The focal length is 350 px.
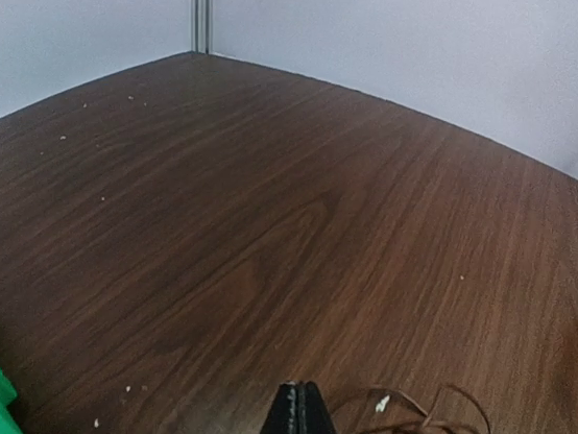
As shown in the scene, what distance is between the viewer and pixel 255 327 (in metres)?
0.166

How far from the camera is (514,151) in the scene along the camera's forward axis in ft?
1.192

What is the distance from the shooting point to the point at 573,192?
0.999 ft

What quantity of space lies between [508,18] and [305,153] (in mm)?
328

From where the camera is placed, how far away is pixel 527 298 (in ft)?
0.613

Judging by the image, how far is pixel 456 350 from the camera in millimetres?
159

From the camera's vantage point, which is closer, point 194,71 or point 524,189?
point 524,189

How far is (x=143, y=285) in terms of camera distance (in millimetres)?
179

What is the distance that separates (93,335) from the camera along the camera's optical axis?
150 millimetres

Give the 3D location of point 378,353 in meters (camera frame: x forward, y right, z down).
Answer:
(0.158, 0.043, 0.066)

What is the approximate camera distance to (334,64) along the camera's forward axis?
0.510m

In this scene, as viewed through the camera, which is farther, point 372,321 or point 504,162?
point 504,162

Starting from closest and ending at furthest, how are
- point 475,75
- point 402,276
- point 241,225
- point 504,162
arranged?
1. point 402,276
2. point 241,225
3. point 504,162
4. point 475,75

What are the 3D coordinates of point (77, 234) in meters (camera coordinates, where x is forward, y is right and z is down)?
(0.203, -0.139, 0.011)

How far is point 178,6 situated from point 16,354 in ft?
2.020

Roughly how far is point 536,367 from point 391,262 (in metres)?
0.109

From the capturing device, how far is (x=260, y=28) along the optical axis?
55.1 cm

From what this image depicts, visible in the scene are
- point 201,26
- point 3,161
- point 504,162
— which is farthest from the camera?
point 201,26

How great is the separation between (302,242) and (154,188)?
11.7 cm

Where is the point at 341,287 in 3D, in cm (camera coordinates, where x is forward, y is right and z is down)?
(18.9, 2.9, 3.9)

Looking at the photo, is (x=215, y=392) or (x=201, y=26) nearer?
(x=215, y=392)

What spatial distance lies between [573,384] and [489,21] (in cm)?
41.7

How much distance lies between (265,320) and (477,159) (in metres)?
0.288
